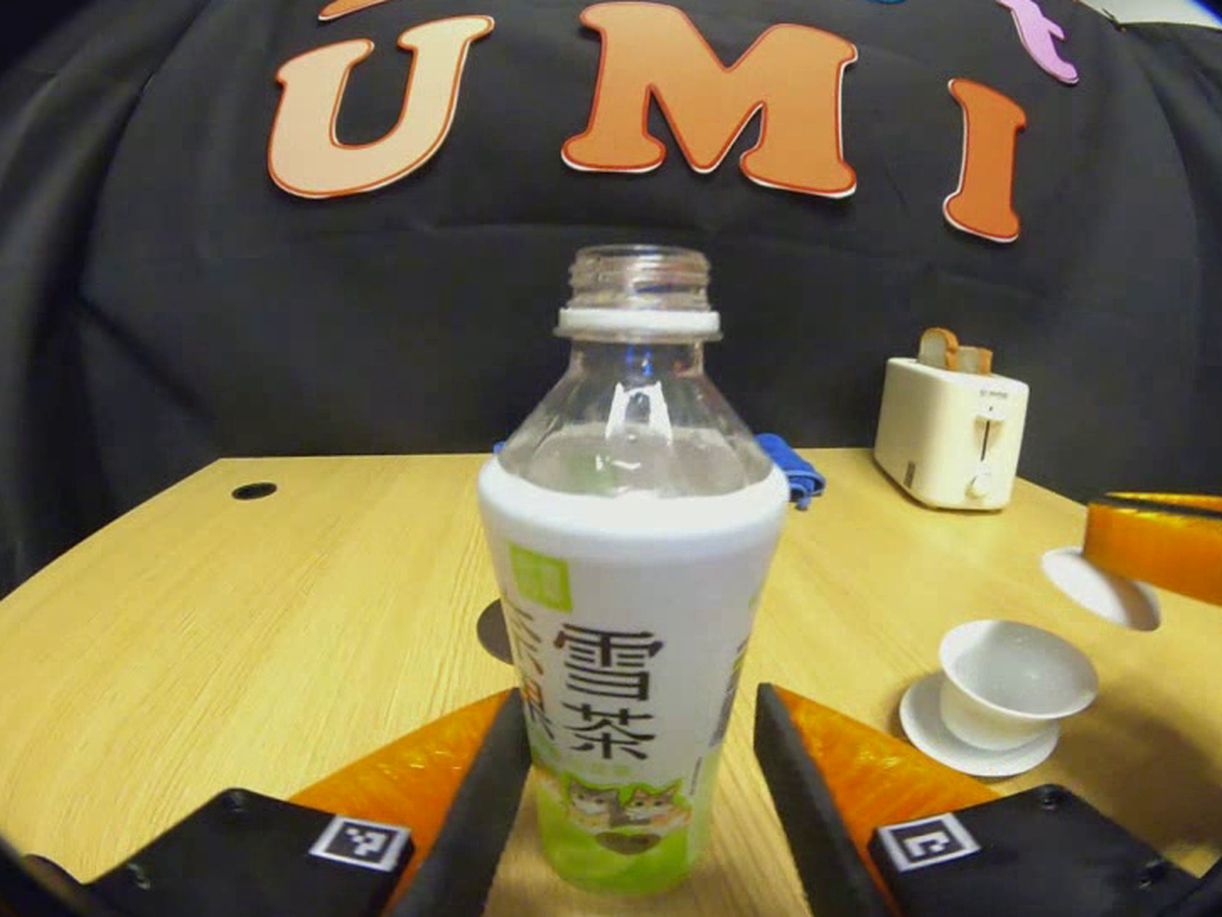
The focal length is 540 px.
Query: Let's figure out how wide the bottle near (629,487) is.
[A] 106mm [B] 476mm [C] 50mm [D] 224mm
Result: [C]
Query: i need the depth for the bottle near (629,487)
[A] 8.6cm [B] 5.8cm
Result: [A]
